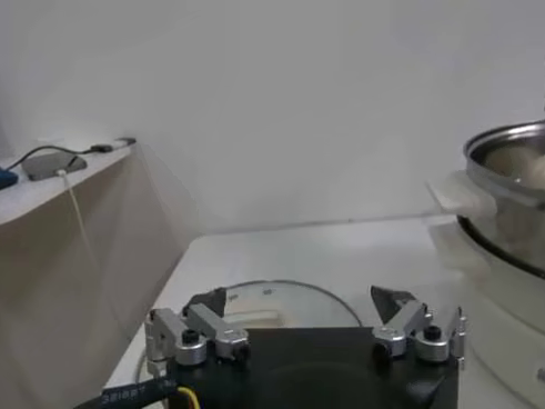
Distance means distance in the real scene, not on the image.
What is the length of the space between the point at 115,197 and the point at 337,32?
54.8 centimetres

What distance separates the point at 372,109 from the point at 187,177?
38.6cm

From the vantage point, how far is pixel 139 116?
71.2 centimetres

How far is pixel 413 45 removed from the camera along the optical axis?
617mm

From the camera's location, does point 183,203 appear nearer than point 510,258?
No

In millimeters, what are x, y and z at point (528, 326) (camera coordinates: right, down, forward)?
(223, 106, 308)

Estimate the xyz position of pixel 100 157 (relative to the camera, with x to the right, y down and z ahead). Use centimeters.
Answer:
(-30.2, -8.3, 64.6)

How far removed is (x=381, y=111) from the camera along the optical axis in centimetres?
66.4

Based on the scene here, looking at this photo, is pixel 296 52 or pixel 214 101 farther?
pixel 214 101

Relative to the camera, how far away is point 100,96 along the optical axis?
706mm

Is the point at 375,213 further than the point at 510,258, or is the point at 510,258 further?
the point at 375,213

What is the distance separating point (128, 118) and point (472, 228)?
630 mm

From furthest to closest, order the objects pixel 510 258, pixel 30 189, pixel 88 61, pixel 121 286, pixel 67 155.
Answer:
pixel 121 286 → pixel 88 61 → pixel 67 155 → pixel 30 189 → pixel 510 258

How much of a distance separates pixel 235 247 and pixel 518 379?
0.493 meters

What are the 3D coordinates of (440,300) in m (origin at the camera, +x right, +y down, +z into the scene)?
(0.231, 0.132, 0.494)

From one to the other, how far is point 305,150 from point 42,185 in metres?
0.438

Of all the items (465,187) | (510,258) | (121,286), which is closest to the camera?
(510,258)

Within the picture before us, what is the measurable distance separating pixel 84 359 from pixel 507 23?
1.192m

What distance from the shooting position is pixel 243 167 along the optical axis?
0.729 metres

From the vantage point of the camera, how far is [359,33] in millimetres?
619

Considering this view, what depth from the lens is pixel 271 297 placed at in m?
0.540

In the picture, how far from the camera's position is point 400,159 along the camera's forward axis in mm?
694

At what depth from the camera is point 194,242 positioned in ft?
2.474
